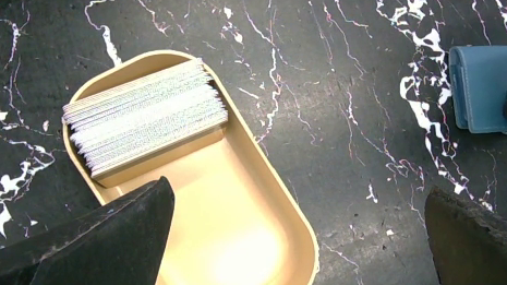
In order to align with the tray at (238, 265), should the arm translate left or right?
Should be left.
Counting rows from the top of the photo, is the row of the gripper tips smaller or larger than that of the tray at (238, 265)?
The row number is smaller for the gripper tips.
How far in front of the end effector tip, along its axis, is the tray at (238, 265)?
The tray at (238, 265) is 45 millimetres ahead.
